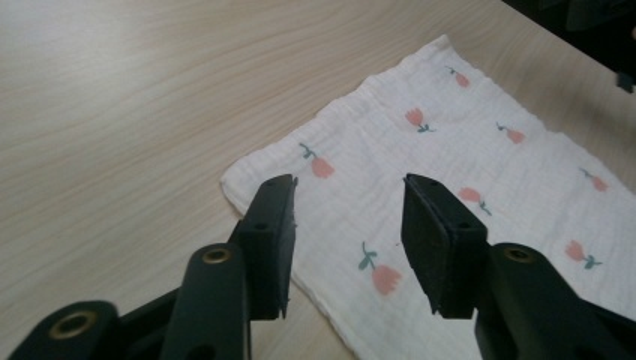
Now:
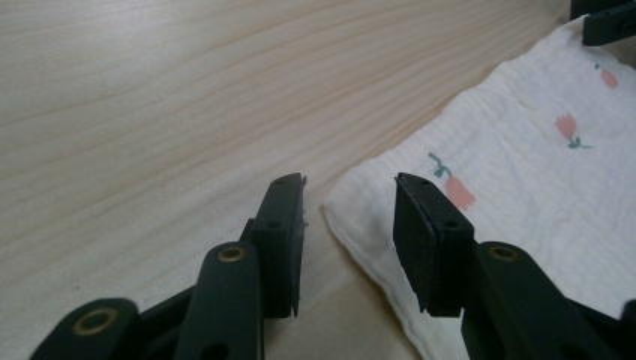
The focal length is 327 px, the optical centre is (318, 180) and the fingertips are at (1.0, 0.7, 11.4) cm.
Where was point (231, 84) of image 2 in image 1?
[160, 110]
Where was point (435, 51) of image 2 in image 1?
[317, 73]
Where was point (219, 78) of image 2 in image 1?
[151, 107]
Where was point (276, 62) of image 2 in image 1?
[193, 92]
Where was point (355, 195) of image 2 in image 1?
[241, 173]
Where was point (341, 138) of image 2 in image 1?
[237, 139]
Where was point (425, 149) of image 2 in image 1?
[297, 141]
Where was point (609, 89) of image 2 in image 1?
[461, 88]
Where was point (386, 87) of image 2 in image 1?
[274, 102]
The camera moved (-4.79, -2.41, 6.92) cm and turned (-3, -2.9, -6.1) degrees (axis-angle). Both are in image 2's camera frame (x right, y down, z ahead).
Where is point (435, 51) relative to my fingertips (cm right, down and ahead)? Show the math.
Same point in image 1: (317, 73)
Lens distortion: small
Without the rotation = (317, 73) rotated by (3, 2.9, 6.1) degrees = (346, 55)
Disparity in x = 346 − 435 = -89 px
Pixels from centre = 346 − 318 = 28 px
Depth = (focal length × move right − pixels from centre × move ahead) / disparity = (327 × (-4.79) − 28 × 6.92) / (-89) = (-1566.33 − 193.76) / (-89) = -1760.09 / (-89) = 19.8 cm
Right of the camera = (x − centre x) × depth / focal length = (435 − 318) × 19.8 / 327 = 7.1 cm
Down from the camera = (y − centre y) × depth / focal length = (51 − 180) × 19.8 / 327 = -7.8 cm
Offset = (right, down, depth) − fingertips = (7.1, -7.8, 19.8) − (1.0, 0.7, 11.4) = (6.1, -8.5, 8.4) cm
Between the fingers? no
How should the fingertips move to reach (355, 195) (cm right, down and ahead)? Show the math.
Same point in image 1: (241, 173)
Lens distortion: small
Without the rotation = (241, 173) rotated by (3, 2.9, 6.1) degrees = (260, 149)
Disparity in x = 260 − 355 = -95 px
Pixels from centre = 260 − 318 = -58 px
Depth = (focal length × move right − pixels from centre × move ahead) / disparity = (327 × (-4.79) − (-58) × 6.92) / (-95) = (-1566.33 − (-401.36)) / (-95) = -1164.97 / (-95) = 12.3 cm
Right of the camera = (x − centre x) × depth / focal length = (355 − 318) × 12.3 / 327 = 1.4 cm
Down from the camera = (y − centre y) × depth / focal length = (195 − 180) × 12.3 / 327 = 0.6 cm
Offset = (right, down, depth) − fingertips = (1.4, 0.6, 12.3) − (1.0, 0.7, 11.4) = (0.4, -0.1, 0.9) cm
Between the fingers? maybe
